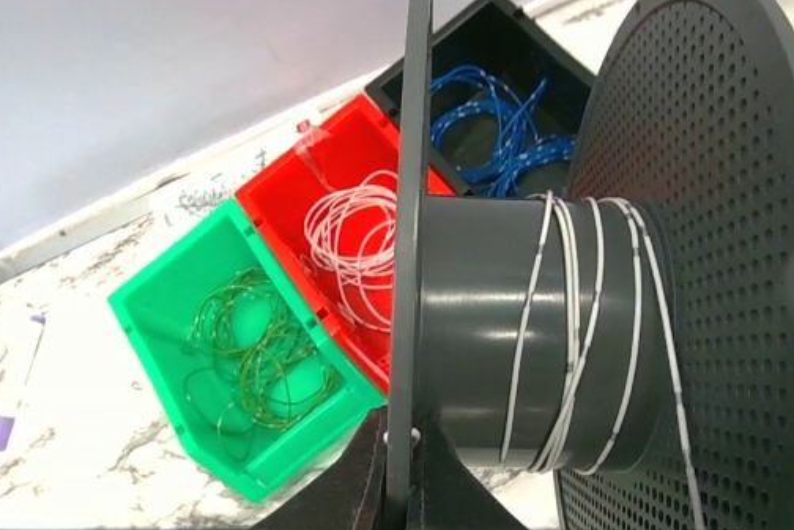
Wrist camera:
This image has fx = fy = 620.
> Estimate the left/right move needed to align the gripper with the black bin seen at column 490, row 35.
Right: 0.048 meters.
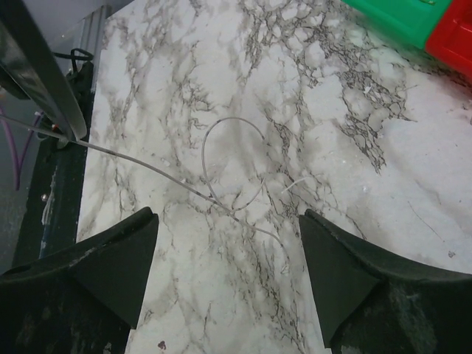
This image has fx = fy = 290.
> Estimate the left/right move needed to align the gripper with the red bin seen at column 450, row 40.
Right: 0.177 meters.
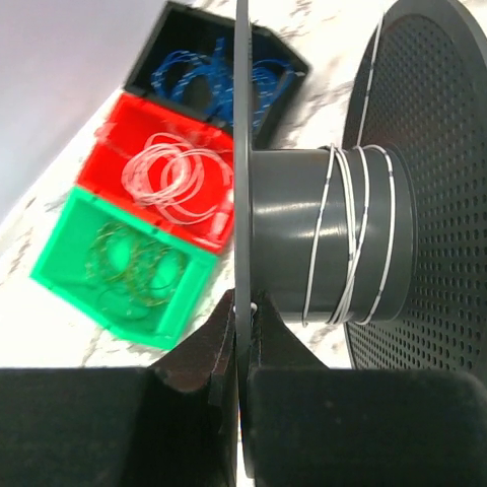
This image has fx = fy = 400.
> Estimate the left/right move needed to align the gripper with the black bin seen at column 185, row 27.
Left: 0.093 meters.
